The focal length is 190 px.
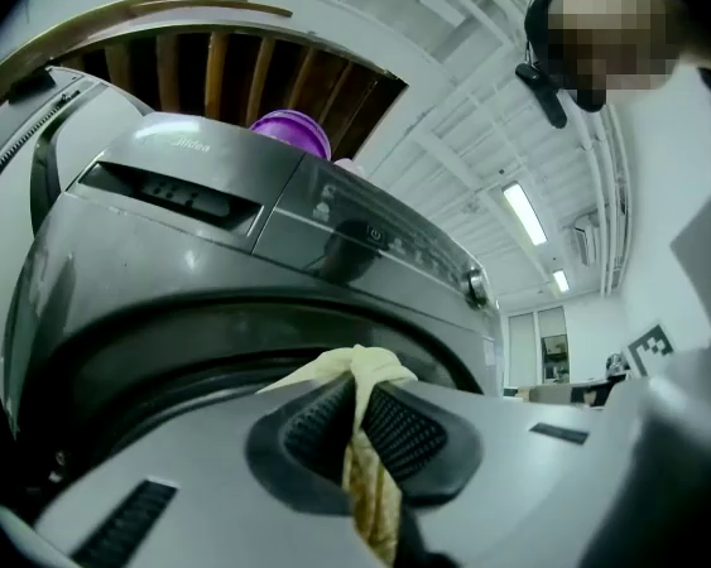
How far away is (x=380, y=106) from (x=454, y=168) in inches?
35.08

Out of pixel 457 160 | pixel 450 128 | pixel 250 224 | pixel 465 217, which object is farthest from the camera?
pixel 465 217

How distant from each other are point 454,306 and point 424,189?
2.360m

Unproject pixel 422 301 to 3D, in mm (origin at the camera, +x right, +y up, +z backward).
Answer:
(62, -16, -171)

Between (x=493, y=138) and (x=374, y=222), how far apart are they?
217.4 centimetres

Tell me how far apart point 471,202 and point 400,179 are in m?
0.841

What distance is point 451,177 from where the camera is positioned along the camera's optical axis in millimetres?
1854

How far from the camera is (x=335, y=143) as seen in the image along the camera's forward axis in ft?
5.006

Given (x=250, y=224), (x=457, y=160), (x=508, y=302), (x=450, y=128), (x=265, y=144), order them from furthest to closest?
(x=508, y=302) > (x=457, y=160) > (x=450, y=128) > (x=265, y=144) > (x=250, y=224)

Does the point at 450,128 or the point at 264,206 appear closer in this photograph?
the point at 264,206

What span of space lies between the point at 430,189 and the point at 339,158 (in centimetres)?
113.8

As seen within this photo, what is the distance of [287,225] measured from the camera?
0.126 m

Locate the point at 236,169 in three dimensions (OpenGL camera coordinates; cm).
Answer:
(-9.0, 8.6, -11.8)

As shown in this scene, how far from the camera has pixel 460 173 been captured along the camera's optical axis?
159.0cm

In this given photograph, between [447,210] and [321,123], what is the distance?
1.869m

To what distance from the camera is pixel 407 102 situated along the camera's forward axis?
1.079 m

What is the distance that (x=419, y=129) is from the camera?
1.254 m

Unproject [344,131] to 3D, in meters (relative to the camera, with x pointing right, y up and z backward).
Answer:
(-0.100, 1.344, -1.411)

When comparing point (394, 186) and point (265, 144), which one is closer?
point (265, 144)

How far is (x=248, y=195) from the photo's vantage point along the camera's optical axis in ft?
0.385

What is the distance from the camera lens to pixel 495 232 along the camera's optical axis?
2.456 m

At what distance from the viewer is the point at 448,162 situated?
1509mm

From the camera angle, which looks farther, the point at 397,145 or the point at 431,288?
the point at 397,145
